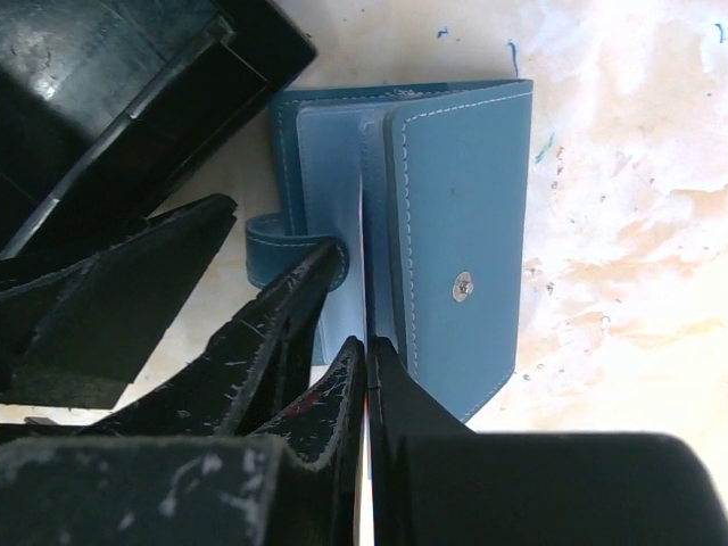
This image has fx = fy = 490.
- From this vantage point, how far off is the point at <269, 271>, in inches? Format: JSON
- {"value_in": 6.5}
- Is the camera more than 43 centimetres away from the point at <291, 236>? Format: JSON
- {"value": false}
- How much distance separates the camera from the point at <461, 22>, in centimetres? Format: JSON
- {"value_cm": 15.3}
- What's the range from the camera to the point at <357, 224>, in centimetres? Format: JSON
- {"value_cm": 15.3}
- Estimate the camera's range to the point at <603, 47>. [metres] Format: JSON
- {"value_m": 0.156}
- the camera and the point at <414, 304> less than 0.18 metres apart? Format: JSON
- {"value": true}
